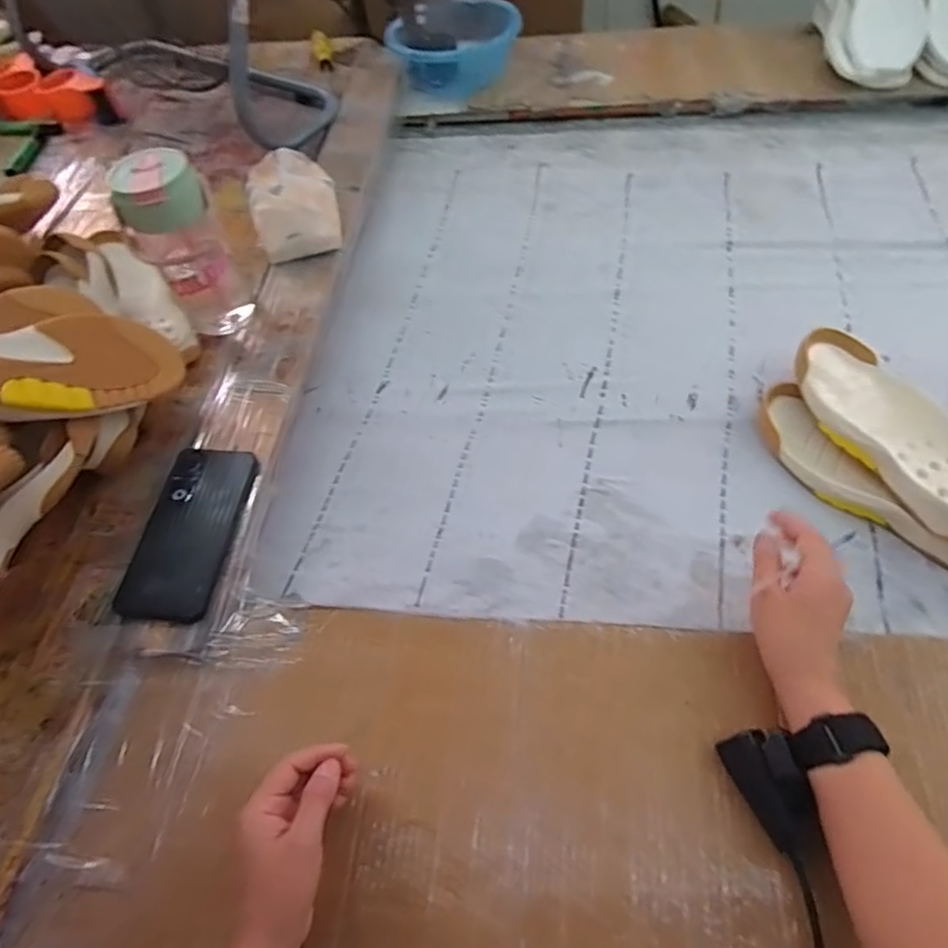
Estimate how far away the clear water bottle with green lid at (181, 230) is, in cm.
67.0
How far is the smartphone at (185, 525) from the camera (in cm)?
55.5
